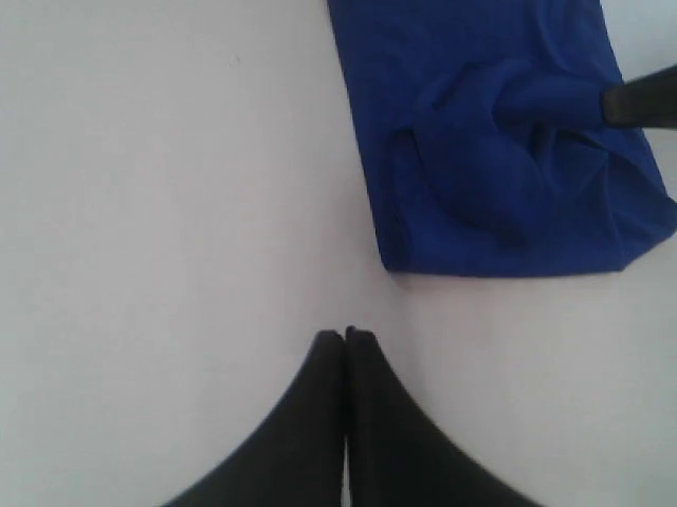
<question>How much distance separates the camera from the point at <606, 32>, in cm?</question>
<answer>51.5</answer>
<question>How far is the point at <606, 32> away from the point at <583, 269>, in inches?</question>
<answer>10.5</answer>
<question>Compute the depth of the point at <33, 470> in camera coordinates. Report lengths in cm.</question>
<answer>24.6</answer>
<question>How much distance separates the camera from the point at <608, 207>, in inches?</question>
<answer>16.0</answer>
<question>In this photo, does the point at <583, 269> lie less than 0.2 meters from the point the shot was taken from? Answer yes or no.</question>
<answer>No.</answer>
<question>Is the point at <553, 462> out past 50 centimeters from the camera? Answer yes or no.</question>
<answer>No.</answer>
